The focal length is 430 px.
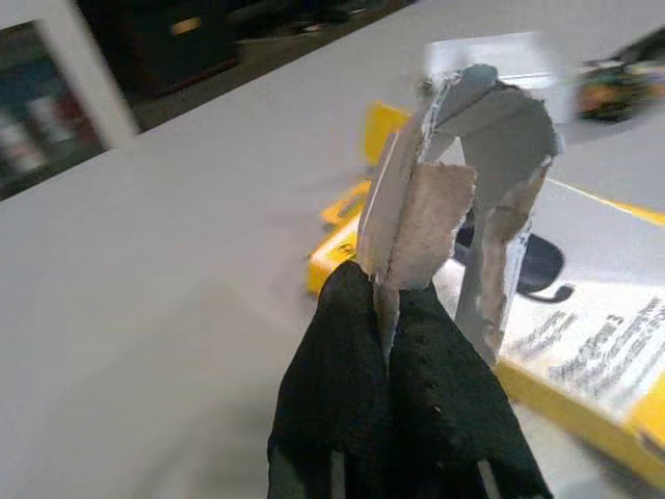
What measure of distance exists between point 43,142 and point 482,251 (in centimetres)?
94.6

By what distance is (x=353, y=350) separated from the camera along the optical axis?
6.5cm

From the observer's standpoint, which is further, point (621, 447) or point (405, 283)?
point (621, 447)

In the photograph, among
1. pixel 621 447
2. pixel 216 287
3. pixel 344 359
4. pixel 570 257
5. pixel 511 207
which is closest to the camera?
pixel 344 359

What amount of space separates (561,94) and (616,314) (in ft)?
0.674

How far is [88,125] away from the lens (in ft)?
2.656

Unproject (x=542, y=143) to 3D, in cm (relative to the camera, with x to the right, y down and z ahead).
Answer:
(4.2, -2.2, 8.5)

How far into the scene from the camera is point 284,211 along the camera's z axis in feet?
0.950

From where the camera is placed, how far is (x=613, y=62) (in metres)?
0.306

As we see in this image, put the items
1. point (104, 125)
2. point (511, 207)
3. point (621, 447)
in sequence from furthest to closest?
1. point (104, 125)
2. point (621, 447)
3. point (511, 207)

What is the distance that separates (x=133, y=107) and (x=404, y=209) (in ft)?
3.074

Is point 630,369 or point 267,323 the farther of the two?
point 267,323

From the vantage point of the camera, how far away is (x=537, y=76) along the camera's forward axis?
322 millimetres

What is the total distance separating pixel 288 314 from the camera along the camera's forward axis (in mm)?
216

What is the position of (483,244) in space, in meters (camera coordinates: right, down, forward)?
(0.033, -0.002, 0.092)

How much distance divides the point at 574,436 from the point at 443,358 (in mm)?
118

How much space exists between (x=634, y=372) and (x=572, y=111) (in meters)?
0.233

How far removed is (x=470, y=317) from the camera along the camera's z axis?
10.3 centimetres

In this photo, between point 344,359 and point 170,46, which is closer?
point 344,359

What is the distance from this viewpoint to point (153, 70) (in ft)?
2.802

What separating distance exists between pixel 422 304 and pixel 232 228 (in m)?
0.229

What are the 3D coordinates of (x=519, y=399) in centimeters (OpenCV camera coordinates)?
(7.0, 5.5, 16.0)

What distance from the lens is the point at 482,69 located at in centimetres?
8.2
